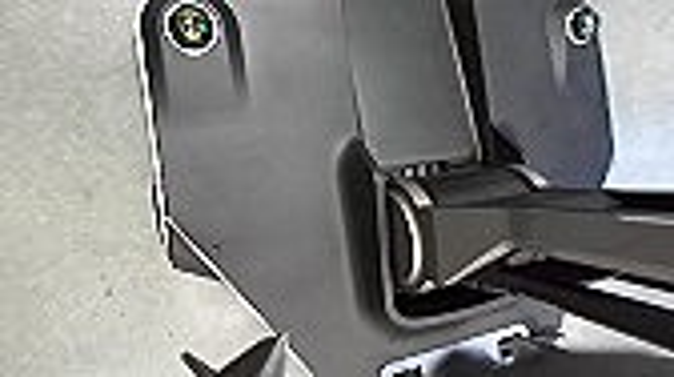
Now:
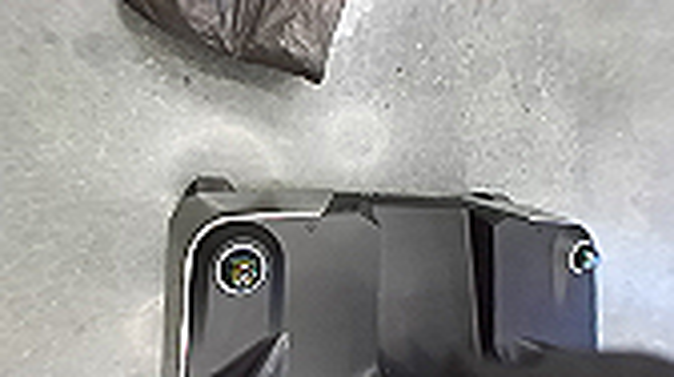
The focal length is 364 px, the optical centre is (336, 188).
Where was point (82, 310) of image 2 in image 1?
[85, 176]
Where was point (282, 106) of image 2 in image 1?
out of view
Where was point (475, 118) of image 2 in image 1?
out of view
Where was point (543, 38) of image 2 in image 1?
out of view
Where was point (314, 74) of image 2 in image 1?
out of view
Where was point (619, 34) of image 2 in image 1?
out of view
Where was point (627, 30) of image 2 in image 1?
out of view
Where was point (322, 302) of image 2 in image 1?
[290, 73]
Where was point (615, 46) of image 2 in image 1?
out of view
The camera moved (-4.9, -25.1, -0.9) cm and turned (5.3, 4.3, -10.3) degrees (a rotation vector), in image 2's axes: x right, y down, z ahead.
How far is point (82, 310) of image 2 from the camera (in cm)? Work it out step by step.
Same point in image 1: (85, 176)
Lens distortion: small
Without the rotation = (85, 176) rotated by (-5.3, -4.3, 10.3) degrees = (47, 160)
Disparity in y = 160 - 310 = -150 px
Pixels from centre = 160 - 188 = -28 px
Depth = (focal length * move down - pixels from centre * move ahead) / disparity = (364 * (-25.1) - (-28) * (-0.9)) / (-150) = (-9136.4 - 25.2) / (-150) = -9161.6 / (-150) = 61.1 cm
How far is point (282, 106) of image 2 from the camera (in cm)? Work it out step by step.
Same point in image 1: out of view, so can't triangulate
Estimated depth ≈ 68.5 cm
